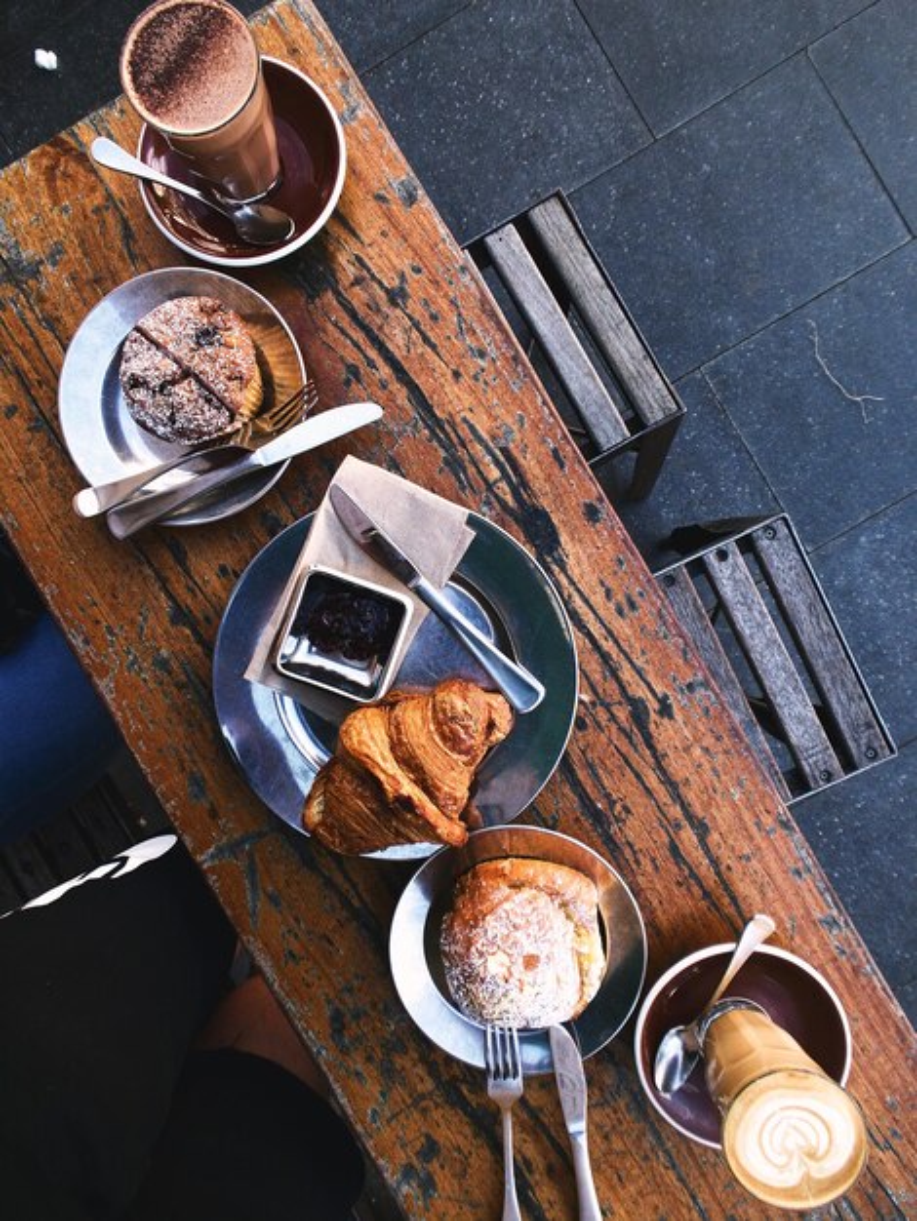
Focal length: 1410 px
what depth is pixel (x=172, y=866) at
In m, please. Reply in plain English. The depth of pixel (x=172, y=866) is 1.105 m.
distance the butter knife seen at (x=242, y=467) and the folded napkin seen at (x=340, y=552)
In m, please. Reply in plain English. The actual distance between the butter knife seen at (x=242, y=467) and the folded napkin seen at (x=340, y=552) is close to 0.094 m.
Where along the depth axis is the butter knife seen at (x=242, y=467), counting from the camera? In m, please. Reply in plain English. Looking through the camera, the butter knife seen at (x=242, y=467) is about 0.927 m away.
